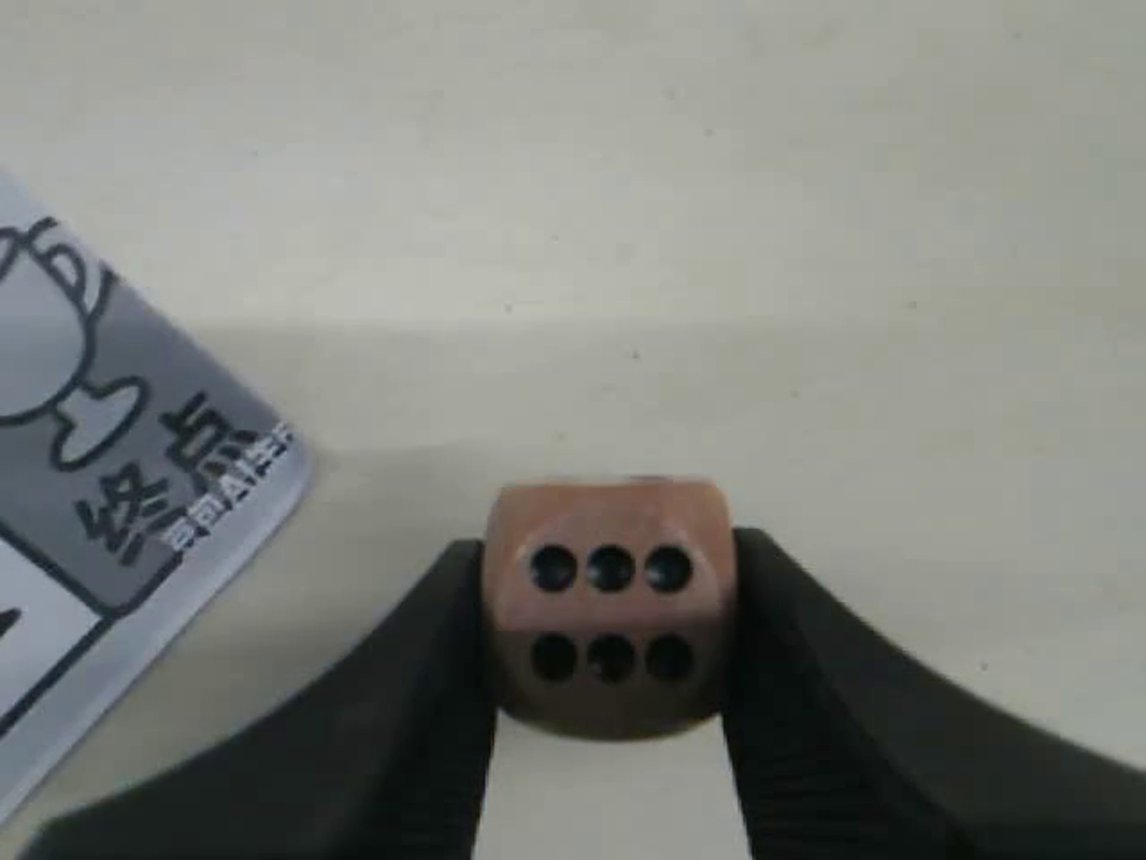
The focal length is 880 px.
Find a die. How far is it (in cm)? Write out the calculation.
Pixel: (606, 574)
Edges: (608, 482), (608, 737)
Size in the image = 737 - 482 = 255 px
Actual size ≈ 3.0 cm
Distance = focal length × actual size / size in the image = 880 × 3.0 / 255 = 10.4 cm
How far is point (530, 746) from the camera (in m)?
0.20
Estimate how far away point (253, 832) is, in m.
0.05
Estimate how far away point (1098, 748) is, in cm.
25.3
